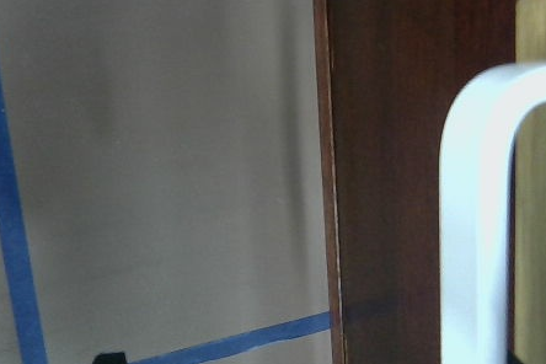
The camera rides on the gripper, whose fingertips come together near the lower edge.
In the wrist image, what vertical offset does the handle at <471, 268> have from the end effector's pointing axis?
Up: 1.4 inches.

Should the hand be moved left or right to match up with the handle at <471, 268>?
Right.

